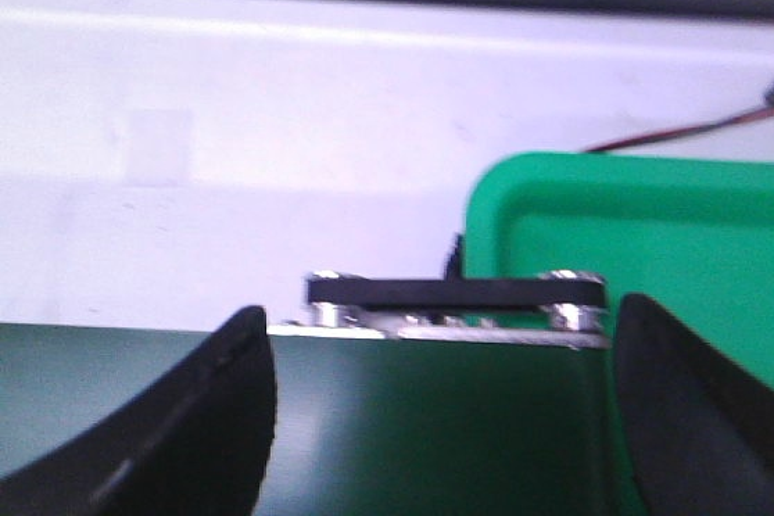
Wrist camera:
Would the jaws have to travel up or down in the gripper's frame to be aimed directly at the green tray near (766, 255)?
Move down.

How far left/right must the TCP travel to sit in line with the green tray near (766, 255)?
About 153 mm right, I think.

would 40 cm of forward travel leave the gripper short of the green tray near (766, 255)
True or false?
false

